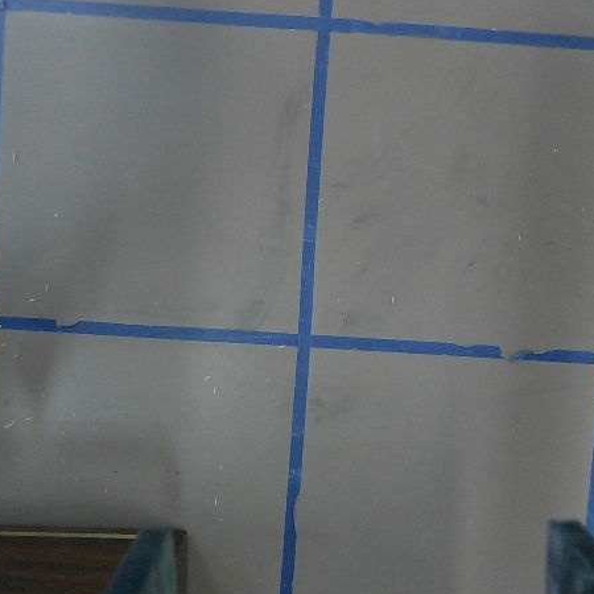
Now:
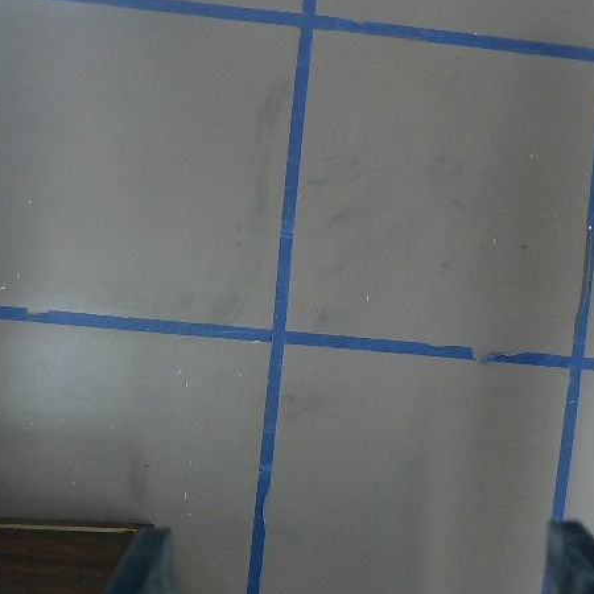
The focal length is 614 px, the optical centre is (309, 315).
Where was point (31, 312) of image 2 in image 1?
[60, 323]
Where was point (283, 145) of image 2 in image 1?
[303, 150]
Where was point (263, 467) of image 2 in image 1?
[292, 472]
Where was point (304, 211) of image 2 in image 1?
[326, 215]
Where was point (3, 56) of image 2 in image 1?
[26, 72]
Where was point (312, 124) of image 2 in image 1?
[332, 127]
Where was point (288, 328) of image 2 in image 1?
[314, 331]
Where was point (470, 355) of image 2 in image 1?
[498, 354]
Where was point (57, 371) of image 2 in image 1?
[87, 381]
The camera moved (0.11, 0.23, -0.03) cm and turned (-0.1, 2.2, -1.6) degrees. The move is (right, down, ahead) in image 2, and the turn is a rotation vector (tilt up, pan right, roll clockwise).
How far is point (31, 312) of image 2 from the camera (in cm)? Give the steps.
Match in image 1: (60, 323)
Lens distortion: small
Without the rotation = (60, 323) rotated by (0.1, -2.2, 1.6) degrees = (32, 315)
Disparity in y = 315 - 312 = 3 px, too small to triangulate
Depth ~ 46.0 cm
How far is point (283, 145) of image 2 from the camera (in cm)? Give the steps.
Match in image 1: (303, 150)
Lens distortion: small
Without the rotation = (303, 150) rotated by (0.1, -2.2, 1.6) degrees = (284, 148)
Disparity in y = 148 - 145 = 3 px, too small to triangulate
Depth ~ 46.1 cm
